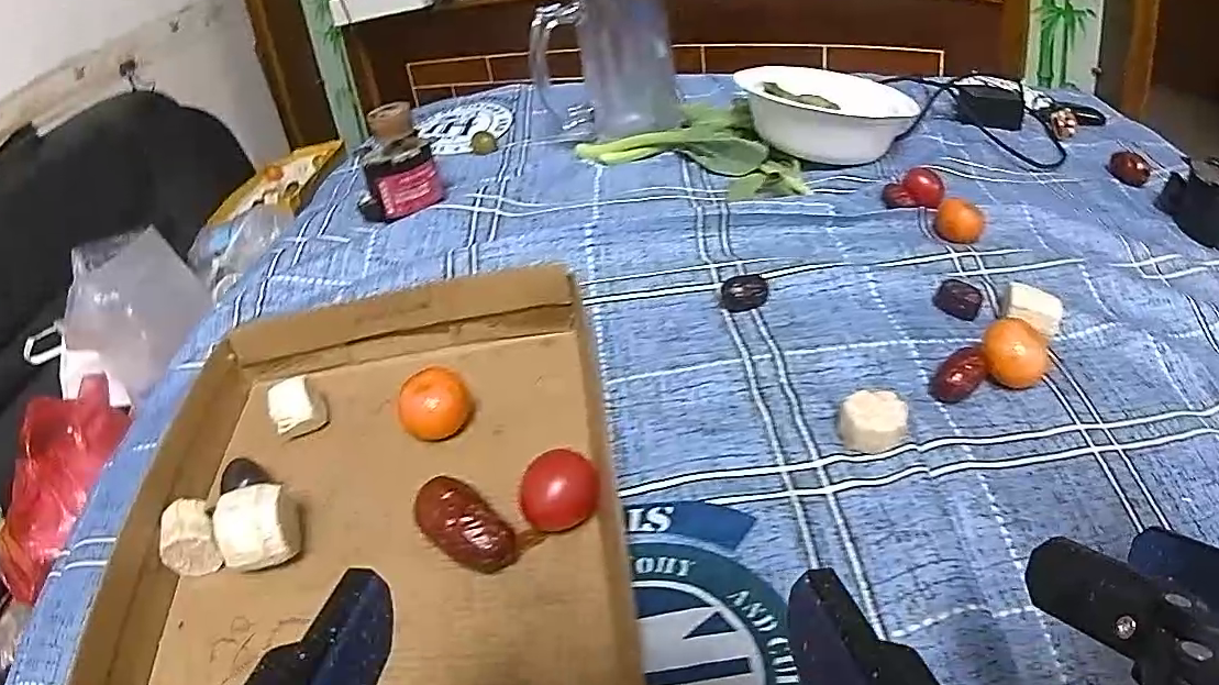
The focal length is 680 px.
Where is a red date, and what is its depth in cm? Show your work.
Pixel: (451, 514)
Edge pixels: (423, 485), (504, 566)
Size in pixels = √((504 - 423)² + (566 - 485)²) = 115 px
True size ≈ 4.3 cm
Depth = focal length × true size / size in pixels = 680 × 4.3 / 115 = 25.4 cm
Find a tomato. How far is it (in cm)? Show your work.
Pixel: (561, 484)
Edge pixels: (559, 449), (559, 531)
Size in pixels = 531 - 449 = 82 px
True size ≈ 3.1 cm
Depth = focal length × true size / size in pixels = 680 × 3.1 / 82 = 25.7 cm
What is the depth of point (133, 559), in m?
0.236
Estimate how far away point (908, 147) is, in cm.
50.3
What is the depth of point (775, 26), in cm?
91.3
